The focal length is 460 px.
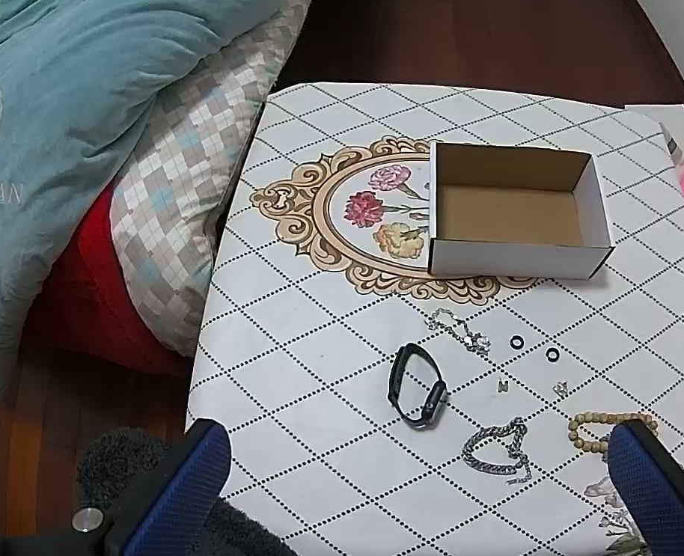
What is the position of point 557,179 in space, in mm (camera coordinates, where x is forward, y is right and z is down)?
(473, 243, -114)

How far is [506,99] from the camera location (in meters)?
0.566

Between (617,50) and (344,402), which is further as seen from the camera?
(617,50)

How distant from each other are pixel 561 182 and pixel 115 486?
574mm

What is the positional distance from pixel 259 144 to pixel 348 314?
0.873 ft

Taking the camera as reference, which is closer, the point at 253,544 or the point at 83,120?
the point at 253,544

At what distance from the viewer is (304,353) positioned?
0.447 m

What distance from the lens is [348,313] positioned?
0.460 m

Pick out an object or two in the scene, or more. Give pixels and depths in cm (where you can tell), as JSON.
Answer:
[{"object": "black smartwatch", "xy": [417, 386], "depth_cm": 41.8}, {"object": "beaded bracelet", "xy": [600, 427]}, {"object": "open cardboard box", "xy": [518, 210], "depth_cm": 48.4}, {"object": "table", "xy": [637, 199], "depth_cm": 47.6}, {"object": "teal duvet", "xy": [76, 64], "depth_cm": 43.7}, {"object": "silver chain bracelet", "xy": [499, 450]}]

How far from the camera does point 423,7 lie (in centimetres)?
139.2

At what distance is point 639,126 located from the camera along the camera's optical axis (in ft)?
1.727

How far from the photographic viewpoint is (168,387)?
0.902 metres

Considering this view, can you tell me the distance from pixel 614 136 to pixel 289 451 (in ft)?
1.839

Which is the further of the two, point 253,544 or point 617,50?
point 617,50

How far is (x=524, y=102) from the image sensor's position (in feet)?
1.840

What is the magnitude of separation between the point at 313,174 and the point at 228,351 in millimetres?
229

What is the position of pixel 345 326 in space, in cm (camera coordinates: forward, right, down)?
(45.4, 0.3, 4.8)

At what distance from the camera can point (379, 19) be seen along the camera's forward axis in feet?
4.520
